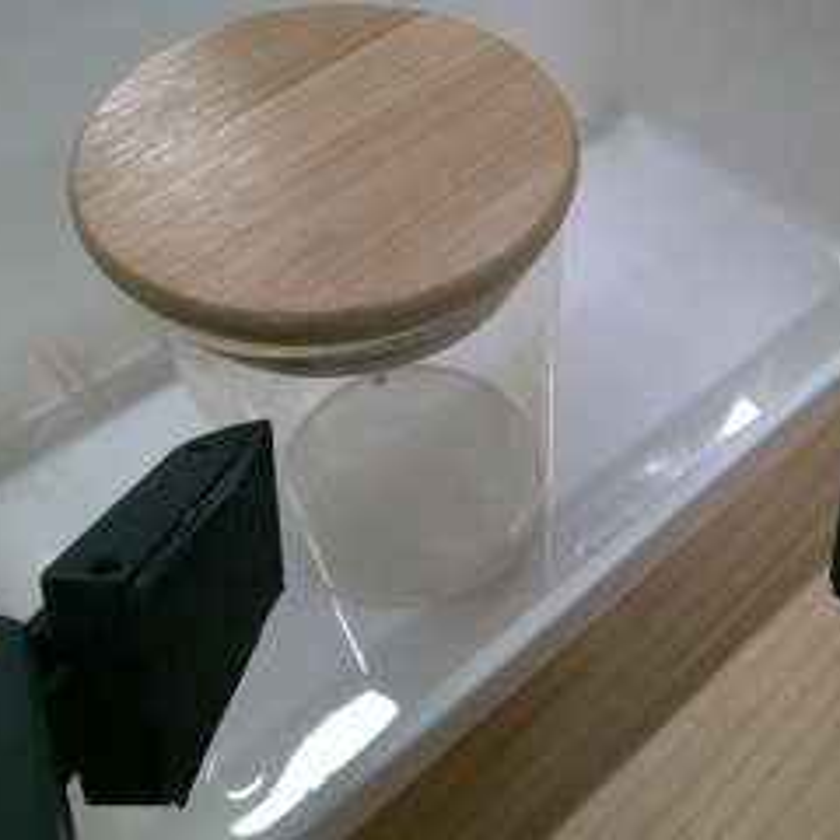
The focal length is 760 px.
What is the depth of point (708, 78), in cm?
22.1
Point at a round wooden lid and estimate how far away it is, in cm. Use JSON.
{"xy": [323, 183], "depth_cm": 9.6}
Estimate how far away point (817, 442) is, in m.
0.180
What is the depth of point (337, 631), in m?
0.159
